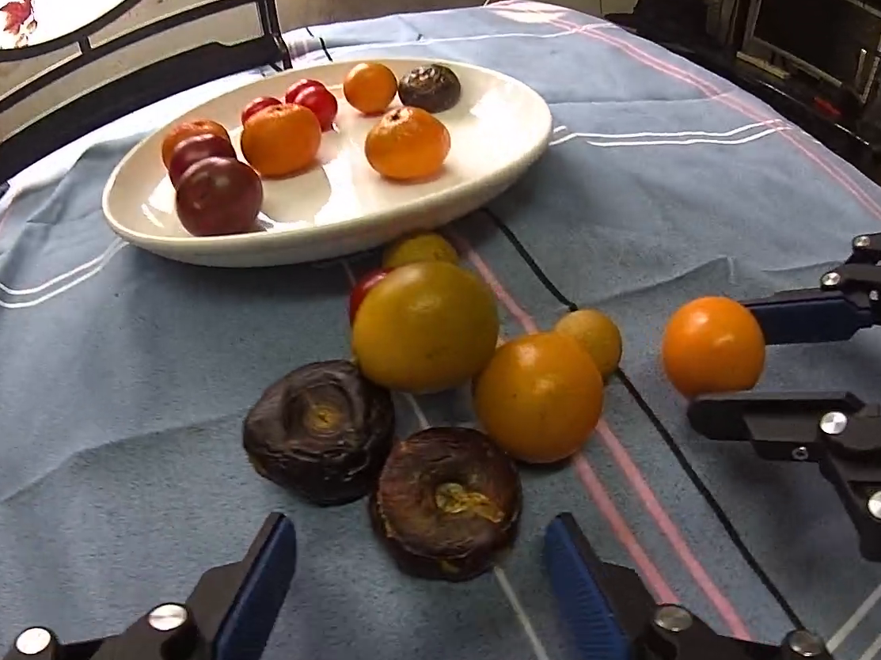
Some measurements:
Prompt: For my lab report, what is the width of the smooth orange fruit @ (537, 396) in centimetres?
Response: 3.4cm

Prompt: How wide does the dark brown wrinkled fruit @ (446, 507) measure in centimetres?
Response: 3.9cm

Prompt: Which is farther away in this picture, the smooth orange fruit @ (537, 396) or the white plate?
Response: The white plate

